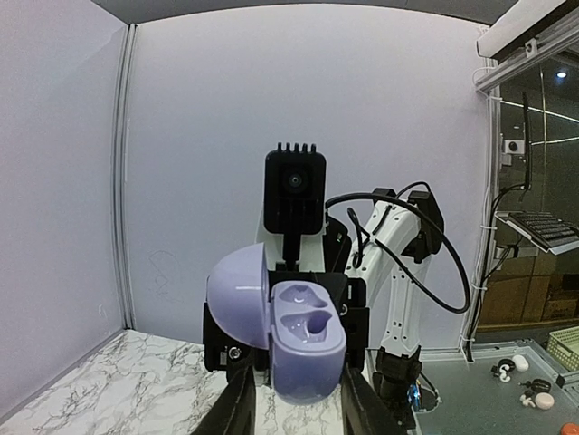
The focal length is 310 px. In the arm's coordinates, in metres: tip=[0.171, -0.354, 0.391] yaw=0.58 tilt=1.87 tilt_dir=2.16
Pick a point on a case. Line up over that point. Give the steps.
Case: pixel (308, 348)
Where the gripper would land: (298, 382)
Gap right in the picture ≈ 0.002 m
Gap up in the picture ≈ -0.012 m, after correcting for the viewing angle (in raw pixels, the point is above the landing spot)
Picture right, in the arm's axes = (cos(yaw), sin(yaw)) = (cos(0.58), sin(0.58)) = (0.836, 0.548)
Picture up, in the arm's axes = (-sin(yaw), cos(yaw)) = (-0.548, 0.836)
Move = gap right × picture right + gap up × picture up = 0.002 × (0.836, 0.548) + (-0.012) × (-0.548, 0.836) = (0.008, -0.009) m
Target = tip + move = (0.171, -0.354) + (0.008, -0.009) = (0.179, -0.363) m
Length of the move = √(0.008² + (-0.009)²) = 0.012 m
Lined up before moving (within 0.02 m)? 0.012 < 0.02, so yes
